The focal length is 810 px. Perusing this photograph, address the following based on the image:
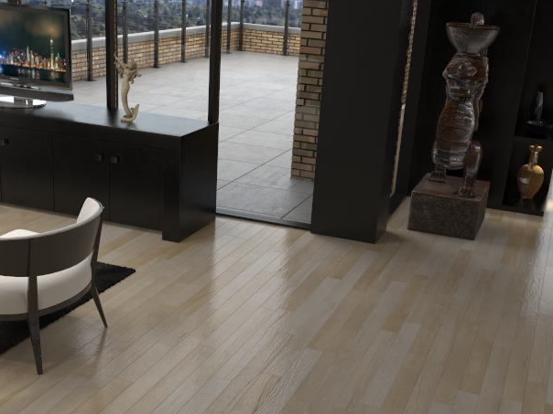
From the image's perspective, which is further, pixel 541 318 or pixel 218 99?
pixel 218 99

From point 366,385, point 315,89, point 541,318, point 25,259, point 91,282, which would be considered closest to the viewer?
point 25,259

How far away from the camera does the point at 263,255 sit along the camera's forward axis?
5.44 meters

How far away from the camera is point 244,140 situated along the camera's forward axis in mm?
6078

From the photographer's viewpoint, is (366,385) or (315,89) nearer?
(366,385)

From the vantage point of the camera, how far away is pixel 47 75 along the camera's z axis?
5.96m

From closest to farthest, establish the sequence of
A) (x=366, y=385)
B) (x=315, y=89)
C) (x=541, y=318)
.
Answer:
(x=366, y=385) < (x=541, y=318) < (x=315, y=89)

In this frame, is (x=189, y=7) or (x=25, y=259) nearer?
(x=25, y=259)

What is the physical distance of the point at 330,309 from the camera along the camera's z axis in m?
4.63

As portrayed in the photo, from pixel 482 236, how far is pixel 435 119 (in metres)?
1.23

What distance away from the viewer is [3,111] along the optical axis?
5.80 metres

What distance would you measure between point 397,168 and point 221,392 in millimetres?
3603

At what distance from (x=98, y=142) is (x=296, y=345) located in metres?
2.36

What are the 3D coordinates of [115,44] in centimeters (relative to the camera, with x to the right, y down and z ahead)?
(-121, -122, 625)

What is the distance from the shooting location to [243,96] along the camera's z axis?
236 inches

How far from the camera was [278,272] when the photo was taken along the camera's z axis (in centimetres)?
515

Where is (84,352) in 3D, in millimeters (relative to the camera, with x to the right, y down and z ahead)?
(-945, 716, 3938)

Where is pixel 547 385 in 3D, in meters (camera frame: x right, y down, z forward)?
(1.33, 0.87, 3.90)

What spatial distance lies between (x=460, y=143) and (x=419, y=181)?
1.09 meters

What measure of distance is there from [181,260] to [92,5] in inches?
87.9

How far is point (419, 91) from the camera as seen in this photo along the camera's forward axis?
22.5 feet

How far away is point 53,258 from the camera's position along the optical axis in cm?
365

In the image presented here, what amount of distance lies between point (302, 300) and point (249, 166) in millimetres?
1655
